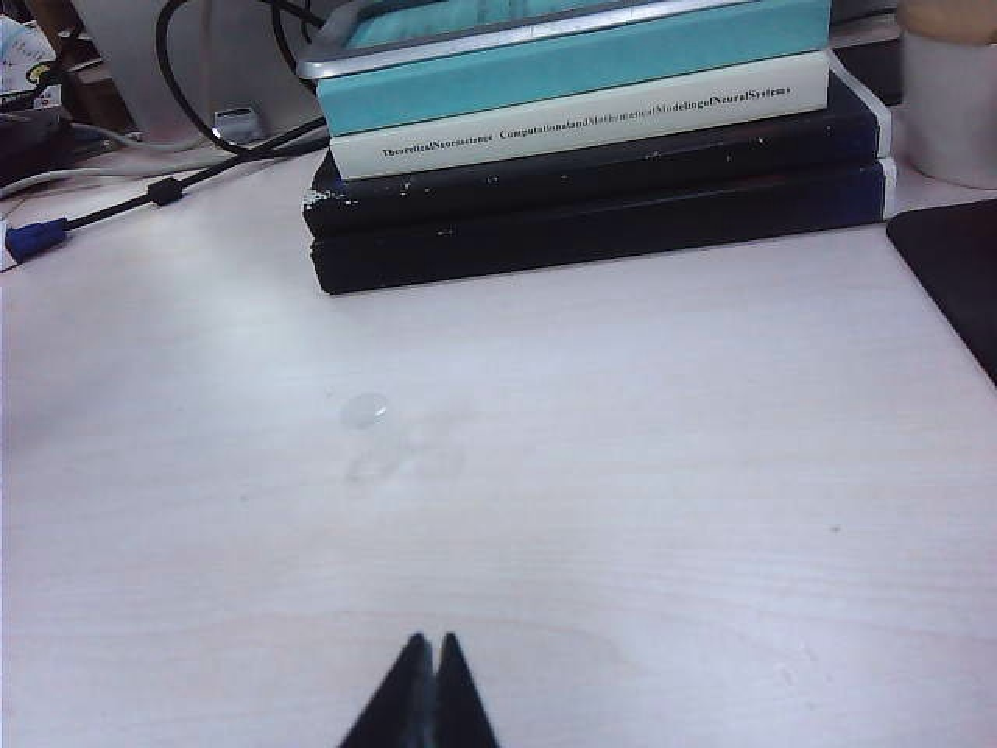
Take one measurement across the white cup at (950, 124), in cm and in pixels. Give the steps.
Real size ≈ 6.9 cm
Edge pixels: (950, 44), (950, 181)
Size in the image = 181 - 44 = 137 px
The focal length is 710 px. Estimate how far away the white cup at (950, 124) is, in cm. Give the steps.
Depth = focal length × real size / size in the image = 710 × 6.9 / 137 = 35.8 cm
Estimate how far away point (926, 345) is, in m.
0.277
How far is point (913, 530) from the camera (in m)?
0.217
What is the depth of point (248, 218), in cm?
48.8
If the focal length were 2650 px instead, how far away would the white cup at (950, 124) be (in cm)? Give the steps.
Depth = focal length × real size / size in the image = 2650 × 6.9 / 137 = 133.5 cm
